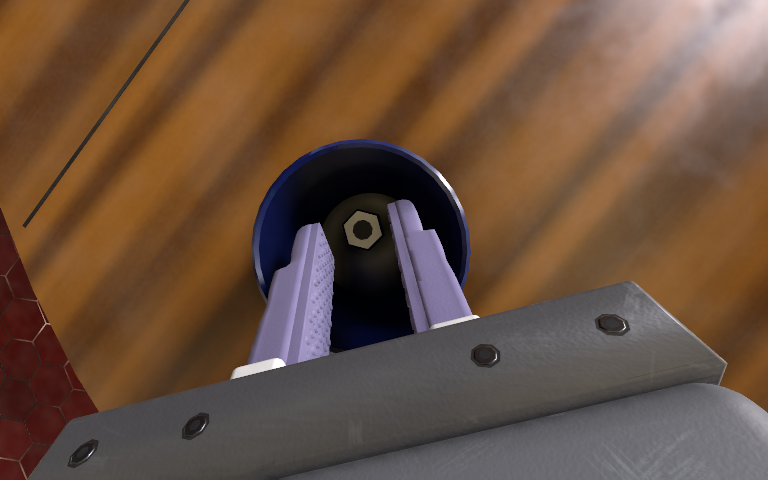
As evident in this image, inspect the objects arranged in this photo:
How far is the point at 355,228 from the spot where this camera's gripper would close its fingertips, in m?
0.02

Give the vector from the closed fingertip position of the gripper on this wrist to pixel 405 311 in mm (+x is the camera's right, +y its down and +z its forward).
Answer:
(21, 38, 18)

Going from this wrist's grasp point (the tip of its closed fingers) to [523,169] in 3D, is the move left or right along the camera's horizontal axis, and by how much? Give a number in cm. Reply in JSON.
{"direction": "right", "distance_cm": 8.3}

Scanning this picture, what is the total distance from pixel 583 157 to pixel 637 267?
6.4cm

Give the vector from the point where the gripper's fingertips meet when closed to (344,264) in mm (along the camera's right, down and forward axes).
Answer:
(-10, 16, 36)

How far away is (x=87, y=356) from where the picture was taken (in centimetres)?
19.9

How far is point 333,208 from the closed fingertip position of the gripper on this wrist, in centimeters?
4.1

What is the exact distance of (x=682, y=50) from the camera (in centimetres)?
18.1

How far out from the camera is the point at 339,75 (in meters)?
0.19

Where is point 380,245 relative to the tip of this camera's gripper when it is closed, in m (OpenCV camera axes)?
(0.009, 0.006, 0.035)

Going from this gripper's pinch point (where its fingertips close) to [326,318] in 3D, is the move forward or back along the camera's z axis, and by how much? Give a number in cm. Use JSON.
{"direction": "back", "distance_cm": 3.3}

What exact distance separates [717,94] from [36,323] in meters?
1.43

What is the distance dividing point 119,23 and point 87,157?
0.246 feet

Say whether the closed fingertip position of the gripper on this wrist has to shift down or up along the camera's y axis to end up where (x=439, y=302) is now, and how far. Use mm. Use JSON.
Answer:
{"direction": "down", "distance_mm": 19}

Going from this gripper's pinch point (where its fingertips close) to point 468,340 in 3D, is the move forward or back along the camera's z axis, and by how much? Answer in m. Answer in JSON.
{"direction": "back", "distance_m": 0.091}

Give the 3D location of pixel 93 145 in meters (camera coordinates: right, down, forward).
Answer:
(-0.160, -0.052, 0.196)

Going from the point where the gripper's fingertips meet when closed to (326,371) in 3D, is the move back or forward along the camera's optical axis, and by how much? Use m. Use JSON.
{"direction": "back", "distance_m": 0.089}

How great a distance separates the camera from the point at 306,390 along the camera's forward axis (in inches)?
2.41

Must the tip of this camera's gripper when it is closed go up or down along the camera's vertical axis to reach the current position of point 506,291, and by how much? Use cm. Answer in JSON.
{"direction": "down", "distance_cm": 3.0}

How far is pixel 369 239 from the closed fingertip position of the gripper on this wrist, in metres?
0.02
